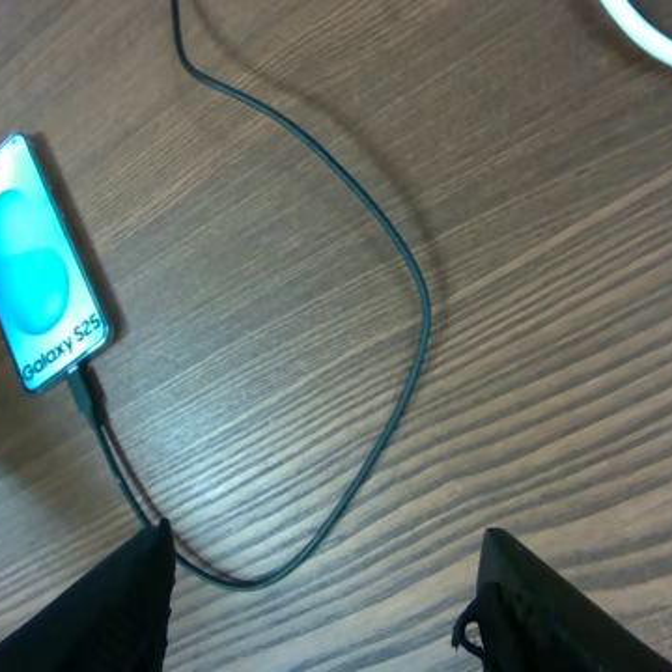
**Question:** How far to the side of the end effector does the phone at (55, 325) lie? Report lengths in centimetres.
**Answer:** Left: 15.3 cm.

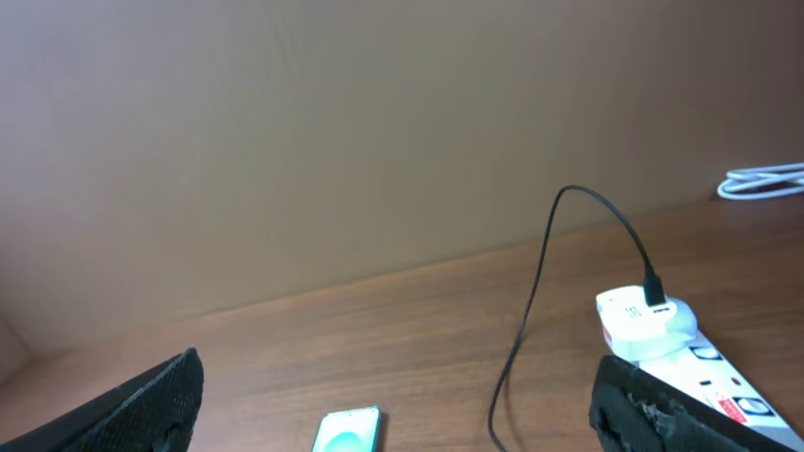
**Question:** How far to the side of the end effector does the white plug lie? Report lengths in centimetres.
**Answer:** Right: 20.5 cm.

